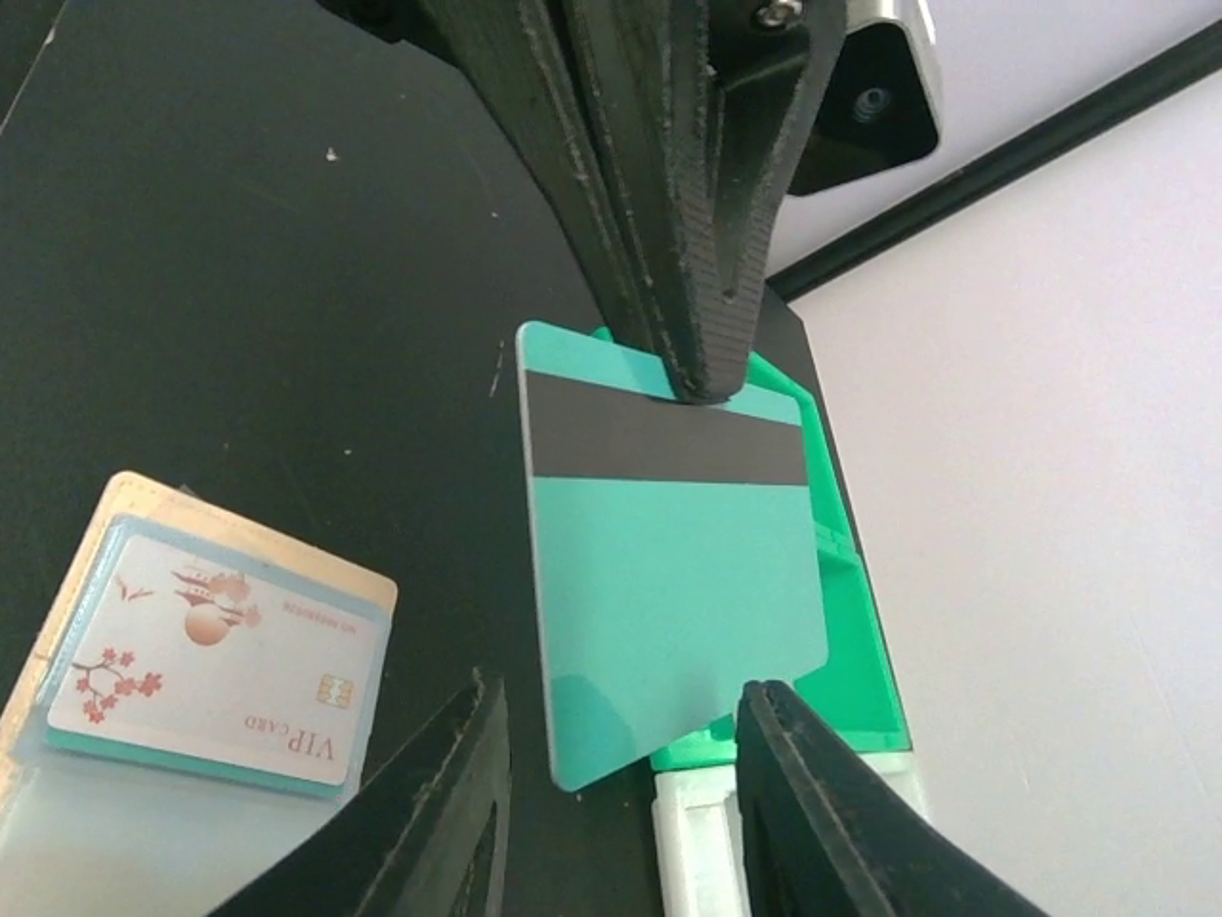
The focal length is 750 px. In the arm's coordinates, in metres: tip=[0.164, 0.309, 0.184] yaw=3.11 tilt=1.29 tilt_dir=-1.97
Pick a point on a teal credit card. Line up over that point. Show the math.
Teal credit card: pixel (673, 526)
Where the gripper would land: (625, 721)
Error right in the picture ≈ 0.001 m
Error up in the picture ≈ 0.027 m
Picture right, in the arm's axes = (cos(yaw), sin(yaw)) = (cos(3.11), sin(3.11)) = (-1.000, 0.032)
Picture up, in the arm's axes = (-sin(yaw), cos(yaw)) = (-0.032, -1.000)
Move = error right × picture right + error up × picture up = 0.001 × (-1.000, 0.032) + 0.027 × (-0.032, -1.000) = (-0.002, -0.027) m
New position = tip + move = (0.164, 0.309) + (-0.002, -0.027) = (0.162, 0.282) m
Length of the move = √((-0.002)² + (-0.027)²) = 0.027 m
Lined up already (within 0.02 m)? 0.027 ≥ 0.02, so no
